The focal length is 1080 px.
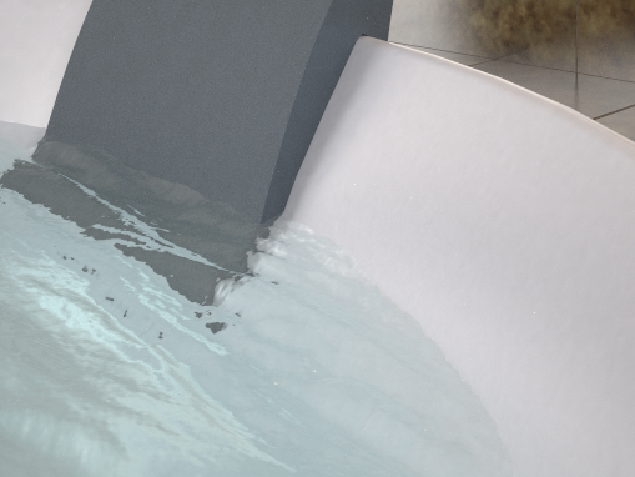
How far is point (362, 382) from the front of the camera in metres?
0.61

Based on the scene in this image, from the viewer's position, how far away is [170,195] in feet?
3.01

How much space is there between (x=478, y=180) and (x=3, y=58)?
2.13 feet

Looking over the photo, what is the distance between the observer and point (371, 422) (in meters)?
0.57

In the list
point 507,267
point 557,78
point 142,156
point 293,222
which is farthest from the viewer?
point 557,78

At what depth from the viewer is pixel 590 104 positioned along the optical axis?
149cm

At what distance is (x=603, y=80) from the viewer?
1.63 meters

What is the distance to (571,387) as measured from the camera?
502 millimetres

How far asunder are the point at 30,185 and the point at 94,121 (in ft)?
0.39

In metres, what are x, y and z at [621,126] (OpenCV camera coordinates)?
(0.39, -0.14, 1.38)

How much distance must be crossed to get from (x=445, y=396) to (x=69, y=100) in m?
0.59

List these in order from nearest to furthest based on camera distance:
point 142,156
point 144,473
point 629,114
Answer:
point 144,473, point 142,156, point 629,114

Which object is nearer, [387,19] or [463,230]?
[463,230]

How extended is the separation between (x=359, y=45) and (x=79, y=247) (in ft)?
0.85

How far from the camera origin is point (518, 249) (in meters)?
0.60

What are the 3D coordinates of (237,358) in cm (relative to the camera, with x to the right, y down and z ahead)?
(-4, 6, 64)

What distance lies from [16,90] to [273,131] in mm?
392

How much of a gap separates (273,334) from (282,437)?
0.11 metres

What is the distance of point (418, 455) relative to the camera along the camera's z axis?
55cm

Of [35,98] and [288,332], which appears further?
[35,98]

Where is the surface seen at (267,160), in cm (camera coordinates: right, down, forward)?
(-4, -6, 84)

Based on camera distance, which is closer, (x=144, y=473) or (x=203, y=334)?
(x=144, y=473)

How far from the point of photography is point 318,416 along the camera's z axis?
593 mm
